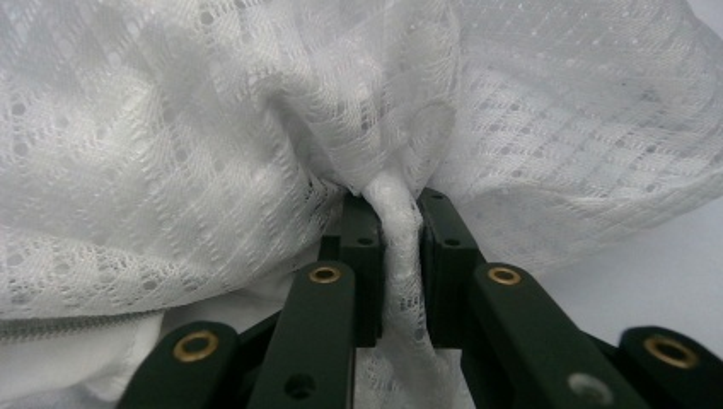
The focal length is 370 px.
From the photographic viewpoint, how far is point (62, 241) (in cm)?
8.8

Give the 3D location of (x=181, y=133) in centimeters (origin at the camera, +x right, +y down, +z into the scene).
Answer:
(-4.3, -1.7, 8.9)

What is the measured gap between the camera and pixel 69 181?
87 mm

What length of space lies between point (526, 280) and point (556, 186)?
0.058 m

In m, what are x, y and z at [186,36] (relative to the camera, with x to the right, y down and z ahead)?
(-0.040, -0.038, 0.084)

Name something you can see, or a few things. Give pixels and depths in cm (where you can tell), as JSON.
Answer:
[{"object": "bag", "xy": [256, 128], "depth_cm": 9.0}, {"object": "mesh", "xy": [396, 230]}]

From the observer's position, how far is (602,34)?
117 mm

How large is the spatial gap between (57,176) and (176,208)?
1.10 inches

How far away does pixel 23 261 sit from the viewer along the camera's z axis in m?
0.085

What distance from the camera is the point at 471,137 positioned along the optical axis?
0.129 m

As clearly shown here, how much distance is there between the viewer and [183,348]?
0.192 feet

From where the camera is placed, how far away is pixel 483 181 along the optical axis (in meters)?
0.122

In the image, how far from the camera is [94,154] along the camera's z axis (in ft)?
0.287

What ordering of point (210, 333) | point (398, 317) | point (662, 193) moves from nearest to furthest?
point (210, 333)
point (398, 317)
point (662, 193)

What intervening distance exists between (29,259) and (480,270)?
101 millimetres

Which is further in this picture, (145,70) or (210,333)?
(145,70)

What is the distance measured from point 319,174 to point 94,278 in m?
0.061

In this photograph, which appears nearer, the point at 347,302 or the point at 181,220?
the point at 347,302
